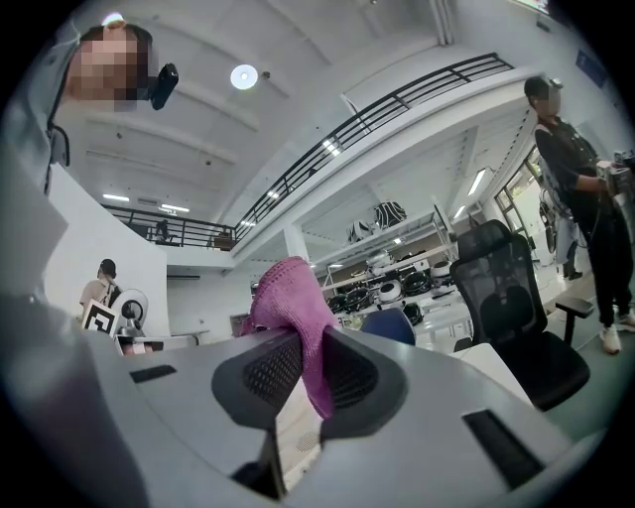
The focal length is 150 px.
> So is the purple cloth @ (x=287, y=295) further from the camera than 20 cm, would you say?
nope
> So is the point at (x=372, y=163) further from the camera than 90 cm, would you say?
yep
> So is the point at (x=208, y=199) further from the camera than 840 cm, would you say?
nope
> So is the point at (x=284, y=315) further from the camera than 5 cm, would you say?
yep
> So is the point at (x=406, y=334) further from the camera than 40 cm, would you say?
yep
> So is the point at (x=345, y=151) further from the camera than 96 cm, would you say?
yep
